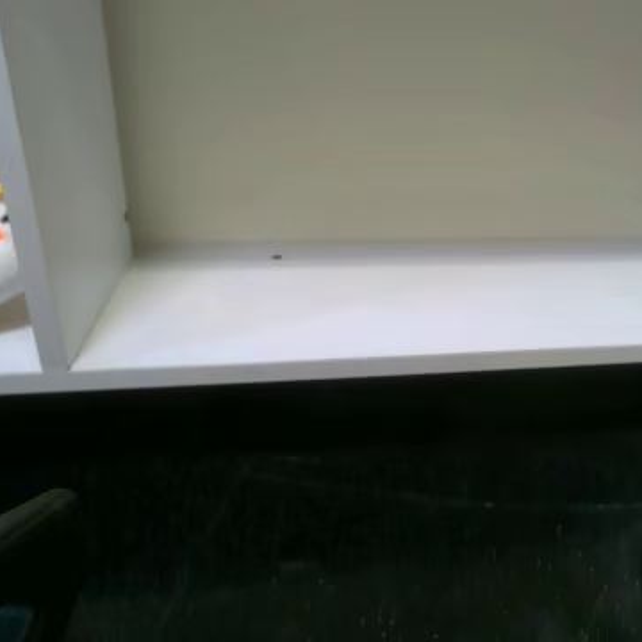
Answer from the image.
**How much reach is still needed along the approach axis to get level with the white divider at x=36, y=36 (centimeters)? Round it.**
Around 23 cm to go.

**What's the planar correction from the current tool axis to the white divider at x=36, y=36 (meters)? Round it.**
Shift 0.16 m to the left and 0.06 m up.

